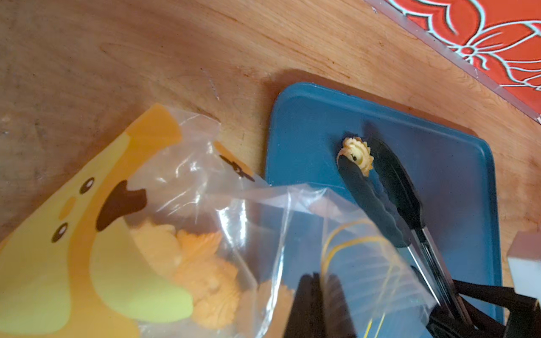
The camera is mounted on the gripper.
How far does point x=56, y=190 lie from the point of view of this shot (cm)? 18.2
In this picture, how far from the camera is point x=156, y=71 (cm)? 20.2
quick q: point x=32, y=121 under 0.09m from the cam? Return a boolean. False
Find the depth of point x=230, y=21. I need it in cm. 22.4
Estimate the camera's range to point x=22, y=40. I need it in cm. 17.5
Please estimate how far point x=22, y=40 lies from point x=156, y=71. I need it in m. 0.064
